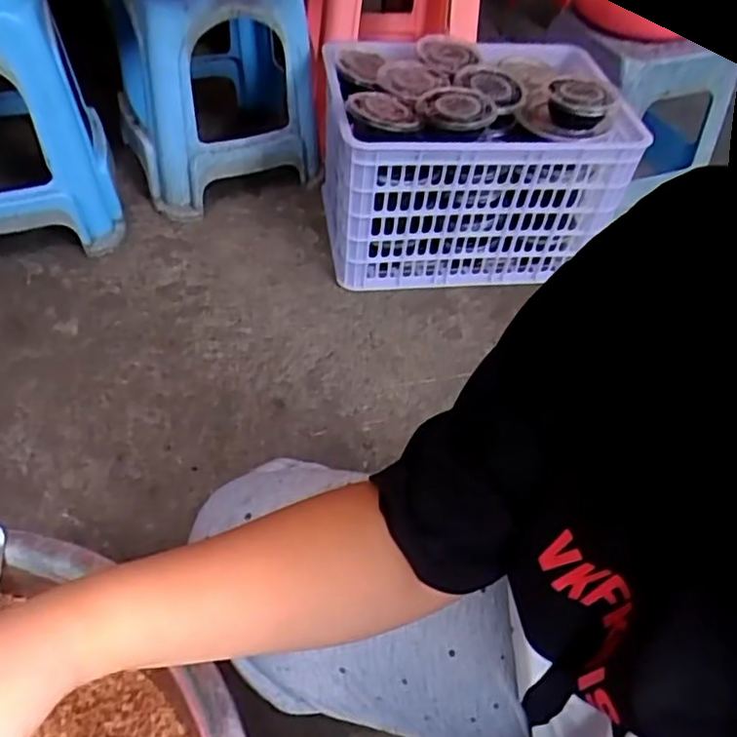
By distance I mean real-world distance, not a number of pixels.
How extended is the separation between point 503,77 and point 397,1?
2.019 feet

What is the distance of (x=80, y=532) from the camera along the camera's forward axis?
81.5 cm

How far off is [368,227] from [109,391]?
47.4cm

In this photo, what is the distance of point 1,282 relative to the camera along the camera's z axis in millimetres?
1134

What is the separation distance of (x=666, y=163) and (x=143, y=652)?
143.7cm

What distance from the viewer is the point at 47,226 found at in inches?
43.40

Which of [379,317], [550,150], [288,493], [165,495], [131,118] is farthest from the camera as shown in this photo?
[131,118]

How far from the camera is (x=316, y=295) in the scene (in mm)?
1142

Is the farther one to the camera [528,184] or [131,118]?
[131,118]

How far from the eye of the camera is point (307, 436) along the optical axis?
3.073 feet

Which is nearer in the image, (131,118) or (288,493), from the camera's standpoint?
(288,493)

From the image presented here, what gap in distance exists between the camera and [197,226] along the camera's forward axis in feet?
4.080

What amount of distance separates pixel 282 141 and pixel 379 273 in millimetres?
336

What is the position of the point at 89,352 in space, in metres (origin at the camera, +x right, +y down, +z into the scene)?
(-0.437, -0.025, 1.016)

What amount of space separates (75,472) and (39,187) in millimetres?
484

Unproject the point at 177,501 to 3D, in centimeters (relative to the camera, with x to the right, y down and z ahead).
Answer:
(-25.1, 17.5, 85.6)

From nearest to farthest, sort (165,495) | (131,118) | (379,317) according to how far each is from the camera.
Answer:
(165,495), (379,317), (131,118)

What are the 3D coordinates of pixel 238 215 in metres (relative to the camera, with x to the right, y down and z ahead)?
(-0.254, -0.298, 1.267)

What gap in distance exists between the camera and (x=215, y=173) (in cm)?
122.7

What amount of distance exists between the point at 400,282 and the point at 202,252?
367 millimetres

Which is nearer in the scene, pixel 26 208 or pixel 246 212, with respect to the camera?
pixel 26 208

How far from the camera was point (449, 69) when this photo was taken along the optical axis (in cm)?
107.6

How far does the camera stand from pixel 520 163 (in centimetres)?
100.7
